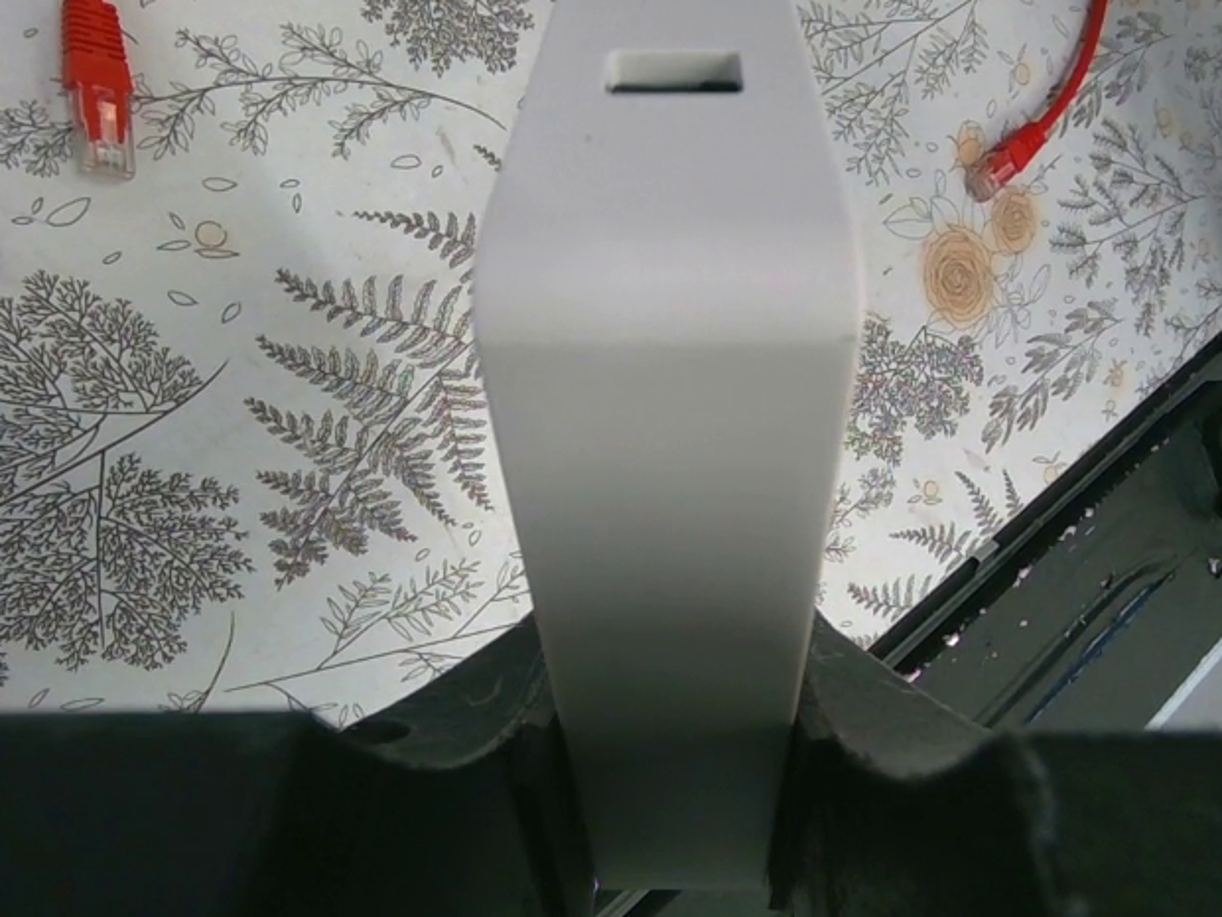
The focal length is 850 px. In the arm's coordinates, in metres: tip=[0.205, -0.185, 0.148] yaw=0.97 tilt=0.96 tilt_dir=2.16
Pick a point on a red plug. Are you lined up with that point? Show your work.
Red plug: pixel (93, 42)
Where the gripper would land if lowered vertically: (484, 520)
Error right in the picture ≈ -0.102 m
Error up in the picture ≈ 0.125 m
Picture right, in the arm's axes = (cos(yaw), sin(yaw)) = (cos(0.97), sin(0.97)) = (0.565, 0.825)
Picture up, in the arm's axes = (-sin(yaw), cos(yaw)) = (-0.825, 0.565)
Move = error right × picture right + error up × picture up = -0.102 × (0.565, 0.825) + 0.125 × (-0.825, 0.565) = (-0.161, -0.014) m
Target = tip + move = (0.205, -0.185) + (-0.161, -0.014) = (0.044, -0.199) m
Length of the move = √((-0.161)² + (-0.014)²) = 0.162 m
Lined up (within 0.02 m)? 0.162 ≥ 0.02, so no
